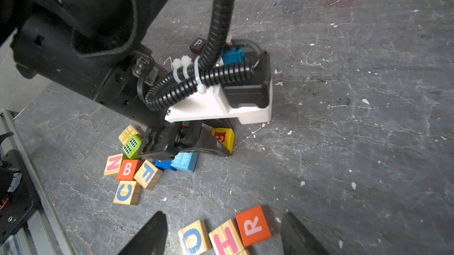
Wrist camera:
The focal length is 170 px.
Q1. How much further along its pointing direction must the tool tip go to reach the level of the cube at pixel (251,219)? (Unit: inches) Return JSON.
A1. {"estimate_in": 2.3}

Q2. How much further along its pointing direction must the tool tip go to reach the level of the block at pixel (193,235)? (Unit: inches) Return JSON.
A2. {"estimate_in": 2.2}

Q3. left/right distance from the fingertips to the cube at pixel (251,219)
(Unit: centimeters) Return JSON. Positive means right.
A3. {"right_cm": 2.6}

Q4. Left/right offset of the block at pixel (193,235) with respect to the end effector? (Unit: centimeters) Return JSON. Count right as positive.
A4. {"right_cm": -3.8}

